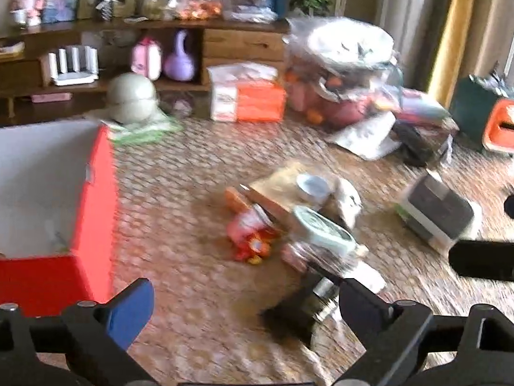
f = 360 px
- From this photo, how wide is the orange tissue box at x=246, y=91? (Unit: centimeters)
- Around 13.3 centimeters, I'd say.
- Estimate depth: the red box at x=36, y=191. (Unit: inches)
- Looks like 15.6 inches.
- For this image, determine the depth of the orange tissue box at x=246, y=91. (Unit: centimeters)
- 61.5 centimeters or so.
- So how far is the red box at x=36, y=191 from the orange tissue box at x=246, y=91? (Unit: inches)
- Roughly 15.2 inches in a straight line.
